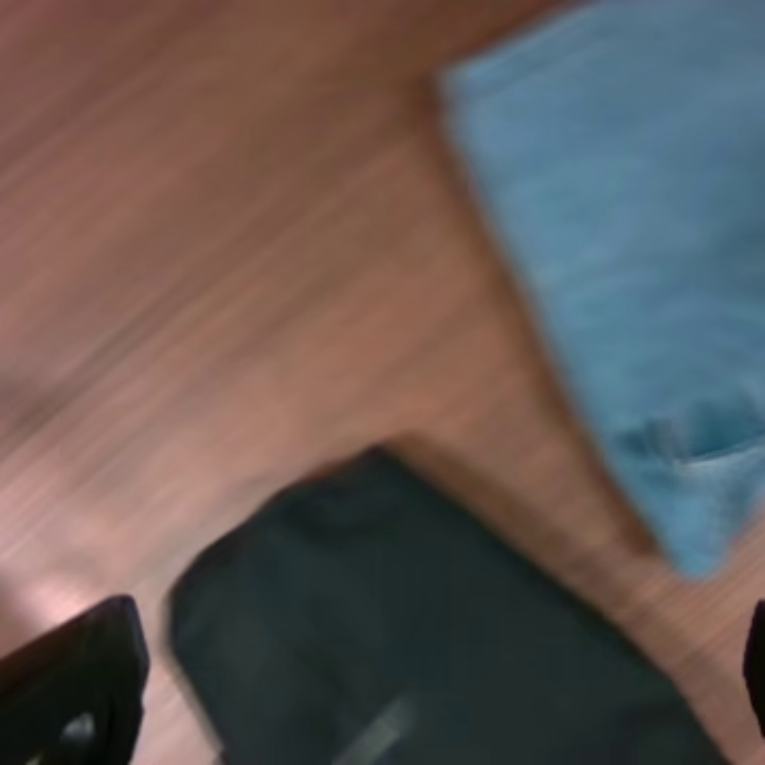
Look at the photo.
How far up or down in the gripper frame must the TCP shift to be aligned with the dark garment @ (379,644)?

About 17.0cm down.

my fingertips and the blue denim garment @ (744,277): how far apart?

The gap is 27.1cm.

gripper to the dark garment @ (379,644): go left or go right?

I'd say left.

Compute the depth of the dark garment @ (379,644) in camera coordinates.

Roughly 31.5cm.

